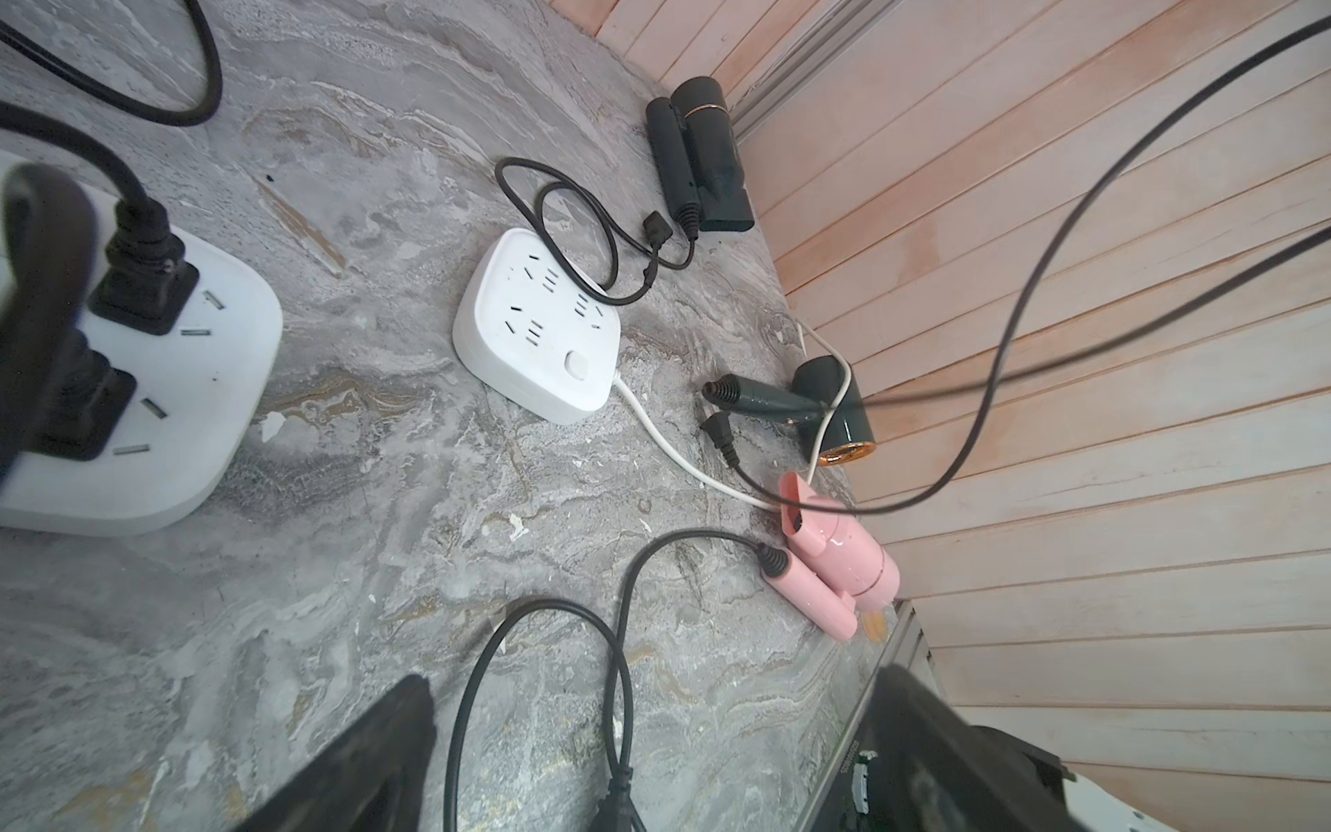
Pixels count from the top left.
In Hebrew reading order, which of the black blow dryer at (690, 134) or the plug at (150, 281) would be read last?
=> The plug
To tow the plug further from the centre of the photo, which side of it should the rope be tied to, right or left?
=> Left
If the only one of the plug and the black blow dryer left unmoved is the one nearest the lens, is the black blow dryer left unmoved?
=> No
